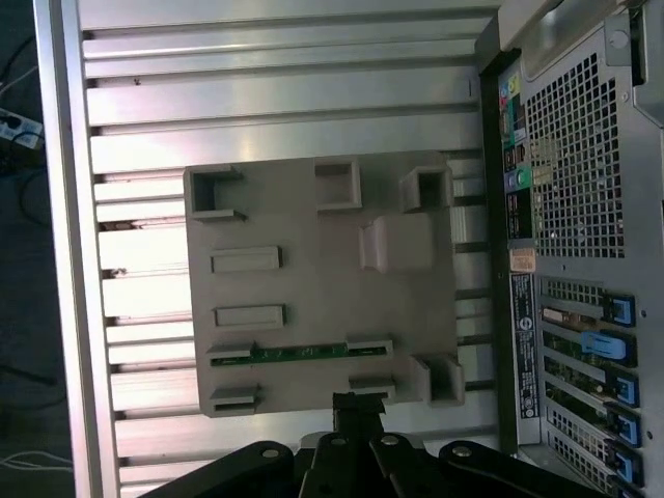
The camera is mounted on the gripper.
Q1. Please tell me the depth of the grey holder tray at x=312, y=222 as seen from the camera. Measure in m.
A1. 0.335 m

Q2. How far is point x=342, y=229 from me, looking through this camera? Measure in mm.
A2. 336 mm

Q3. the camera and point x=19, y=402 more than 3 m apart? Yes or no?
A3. No

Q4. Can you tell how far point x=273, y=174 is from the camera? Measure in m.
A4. 0.335 m

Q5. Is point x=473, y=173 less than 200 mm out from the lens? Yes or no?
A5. No

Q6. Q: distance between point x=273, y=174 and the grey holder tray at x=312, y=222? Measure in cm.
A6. 5.0 cm

